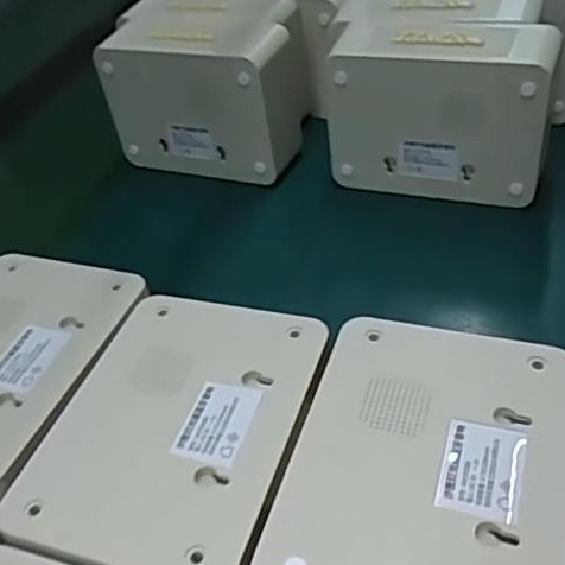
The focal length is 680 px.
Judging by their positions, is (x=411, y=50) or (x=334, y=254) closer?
(x=411, y=50)

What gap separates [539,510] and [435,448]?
0.04m

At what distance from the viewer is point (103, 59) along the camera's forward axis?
0.50 m

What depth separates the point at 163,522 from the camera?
25.6 centimetres

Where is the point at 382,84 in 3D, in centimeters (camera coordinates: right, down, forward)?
(6.4, -12.5, 43.9)

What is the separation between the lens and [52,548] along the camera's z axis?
0.25m

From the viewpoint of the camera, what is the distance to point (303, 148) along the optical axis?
1.794 ft

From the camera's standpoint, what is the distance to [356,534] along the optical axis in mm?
247

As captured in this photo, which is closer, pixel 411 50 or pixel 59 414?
pixel 59 414

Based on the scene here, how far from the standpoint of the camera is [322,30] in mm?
526

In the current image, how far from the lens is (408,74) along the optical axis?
426mm

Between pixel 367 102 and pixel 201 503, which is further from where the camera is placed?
pixel 367 102

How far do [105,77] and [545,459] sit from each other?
0.41 meters

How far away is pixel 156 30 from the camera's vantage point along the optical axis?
0.50 meters

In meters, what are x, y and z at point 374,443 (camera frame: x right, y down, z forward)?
(0.037, 0.065, 0.275)

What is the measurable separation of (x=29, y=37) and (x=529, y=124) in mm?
844

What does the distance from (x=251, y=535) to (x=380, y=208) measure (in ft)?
0.95

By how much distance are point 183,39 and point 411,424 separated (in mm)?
326

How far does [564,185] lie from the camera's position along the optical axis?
48.4cm

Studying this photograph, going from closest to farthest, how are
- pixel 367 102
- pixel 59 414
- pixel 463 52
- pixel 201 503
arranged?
pixel 201 503
pixel 59 414
pixel 463 52
pixel 367 102

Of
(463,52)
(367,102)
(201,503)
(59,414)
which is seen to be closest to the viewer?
(201,503)

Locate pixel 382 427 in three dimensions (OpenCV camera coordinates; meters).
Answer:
(0.041, 0.059, 0.280)

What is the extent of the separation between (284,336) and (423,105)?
20.0 cm
